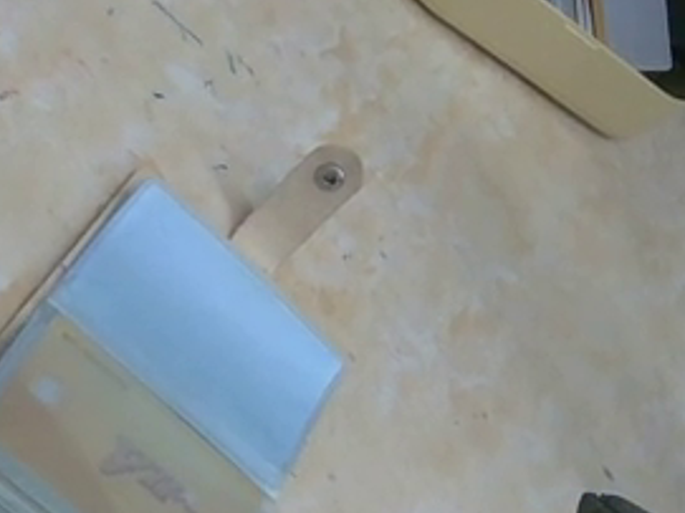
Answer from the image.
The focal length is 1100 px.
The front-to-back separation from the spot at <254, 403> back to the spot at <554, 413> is 119 millimeters.
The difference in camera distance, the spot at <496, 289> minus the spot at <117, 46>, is 85 millimeters.
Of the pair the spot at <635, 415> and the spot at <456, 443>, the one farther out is the spot at <635, 415>.
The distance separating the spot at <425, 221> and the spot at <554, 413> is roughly 99 millimeters.
